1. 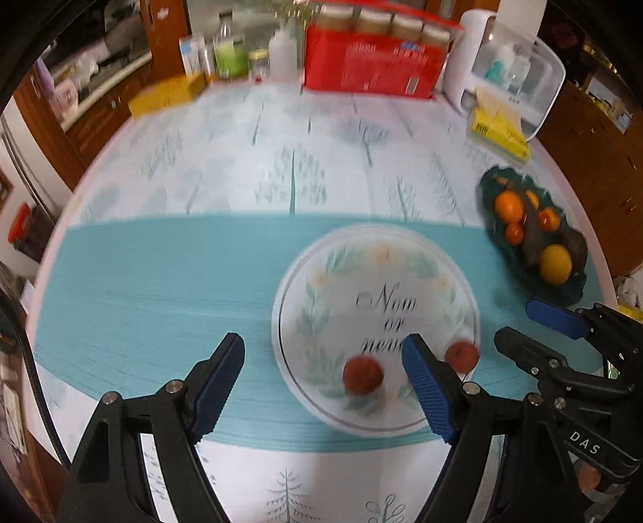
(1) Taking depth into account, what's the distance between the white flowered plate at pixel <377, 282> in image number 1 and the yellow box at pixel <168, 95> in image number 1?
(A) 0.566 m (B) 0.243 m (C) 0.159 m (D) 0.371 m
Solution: A
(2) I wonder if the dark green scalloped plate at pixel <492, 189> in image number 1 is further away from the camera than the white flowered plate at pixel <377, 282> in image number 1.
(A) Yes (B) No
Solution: A
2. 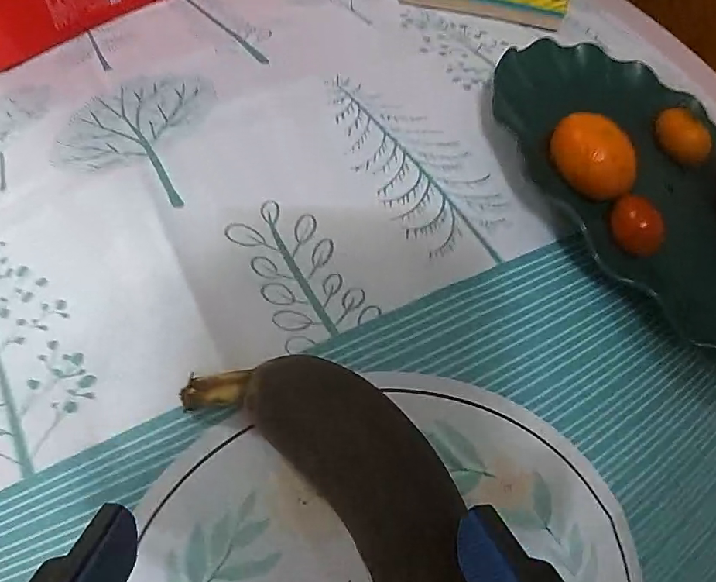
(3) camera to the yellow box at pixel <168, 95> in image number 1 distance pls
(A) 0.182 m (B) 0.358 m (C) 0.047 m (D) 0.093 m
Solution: B
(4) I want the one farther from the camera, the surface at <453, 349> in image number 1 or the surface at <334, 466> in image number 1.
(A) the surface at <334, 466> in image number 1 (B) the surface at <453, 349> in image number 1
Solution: B
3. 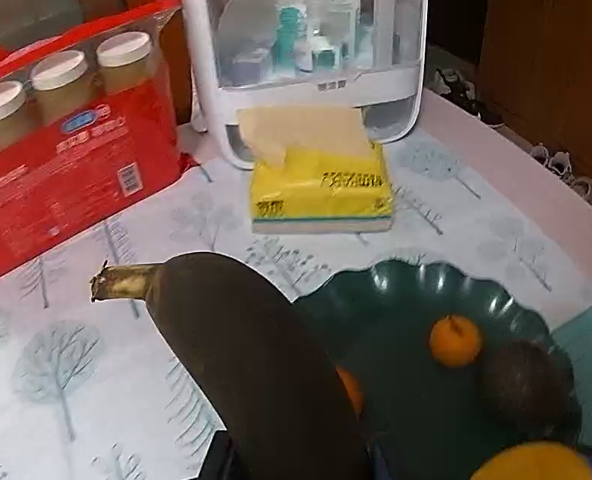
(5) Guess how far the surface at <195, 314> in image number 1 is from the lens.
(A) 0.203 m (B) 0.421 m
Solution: A
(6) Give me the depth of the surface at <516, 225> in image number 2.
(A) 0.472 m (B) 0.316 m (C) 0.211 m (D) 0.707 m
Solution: C
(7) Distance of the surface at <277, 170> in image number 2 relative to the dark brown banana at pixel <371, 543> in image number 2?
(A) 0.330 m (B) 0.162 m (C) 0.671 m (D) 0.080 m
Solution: B
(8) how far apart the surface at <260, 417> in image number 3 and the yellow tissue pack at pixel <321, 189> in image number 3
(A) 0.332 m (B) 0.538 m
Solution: A
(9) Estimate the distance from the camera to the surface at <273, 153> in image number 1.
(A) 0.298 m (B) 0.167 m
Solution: A
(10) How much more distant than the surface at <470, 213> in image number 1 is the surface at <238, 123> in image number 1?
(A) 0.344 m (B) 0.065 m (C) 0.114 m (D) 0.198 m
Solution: B
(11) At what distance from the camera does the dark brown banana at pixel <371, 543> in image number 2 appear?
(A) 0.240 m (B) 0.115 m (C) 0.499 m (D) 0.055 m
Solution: B
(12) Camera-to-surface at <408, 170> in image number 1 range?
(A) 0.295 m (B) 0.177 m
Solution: A
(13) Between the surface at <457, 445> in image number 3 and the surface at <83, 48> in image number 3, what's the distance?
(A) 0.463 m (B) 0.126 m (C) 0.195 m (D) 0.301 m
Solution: A
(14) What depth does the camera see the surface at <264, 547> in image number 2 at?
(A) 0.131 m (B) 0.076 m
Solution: A
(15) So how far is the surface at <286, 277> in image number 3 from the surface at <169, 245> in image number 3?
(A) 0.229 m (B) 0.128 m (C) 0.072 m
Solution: B
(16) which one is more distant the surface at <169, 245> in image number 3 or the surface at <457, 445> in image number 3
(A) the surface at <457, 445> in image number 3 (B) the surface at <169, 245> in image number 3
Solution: B
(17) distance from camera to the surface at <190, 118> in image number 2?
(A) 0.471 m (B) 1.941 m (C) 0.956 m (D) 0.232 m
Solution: D
